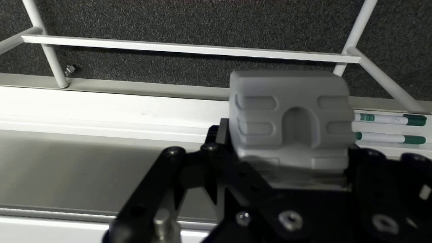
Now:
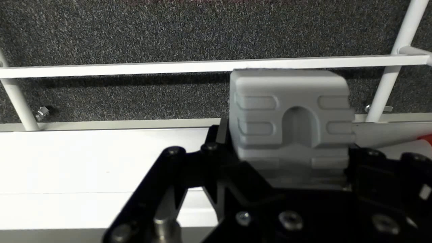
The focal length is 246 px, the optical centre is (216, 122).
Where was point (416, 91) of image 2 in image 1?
[365, 80]
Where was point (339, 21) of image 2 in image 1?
[309, 19]
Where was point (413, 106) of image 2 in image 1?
[362, 91]
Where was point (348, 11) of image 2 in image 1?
[316, 13]
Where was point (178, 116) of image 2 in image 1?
[177, 82]
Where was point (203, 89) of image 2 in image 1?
[198, 63]
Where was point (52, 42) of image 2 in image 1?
[79, 13]
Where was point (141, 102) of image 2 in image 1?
[148, 68]
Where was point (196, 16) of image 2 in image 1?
[197, 4]
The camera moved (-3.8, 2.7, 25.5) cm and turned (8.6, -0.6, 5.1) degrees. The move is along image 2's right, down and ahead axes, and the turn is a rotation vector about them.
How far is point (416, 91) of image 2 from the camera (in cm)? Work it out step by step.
Match in image 1: (365, 80)
Lens distortion: small
Corrected for the turn = (365, 80) rotated by (-8.6, 0.6, -5.1) degrees = (363, 104)
Disparity in x = 363 - 416 = -53 px
Pixels from centre = 363 - 216 = 147 px
Depth = (focal length · move right - pixels from centre · move ahead) / disparity = (246 · (-3.8) - 147 · 25.5) / (-53) = (-934.8 - 3748.5) / (-53) = -4683.3 / (-53) = 88.4 cm
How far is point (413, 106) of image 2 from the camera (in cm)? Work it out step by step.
Match in image 1: (362, 91)
Lens distortion: small
Corrected for the turn = (362, 91) rotated by (-8.6, 0.6, -5.1) degrees = (362, 115)
Disparity in x = 362 - 413 = -51 px
Pixels from centre = 362 - 216 = 146 px
Depth = (focal length · move right - pixels from centre · move ahead) / disparity = (246 · (-3.8) - 146 · 25.5) / (-51) = (-934.8 - 3723) / (-51) = -4657.8 / (-51) = 91.3 cm
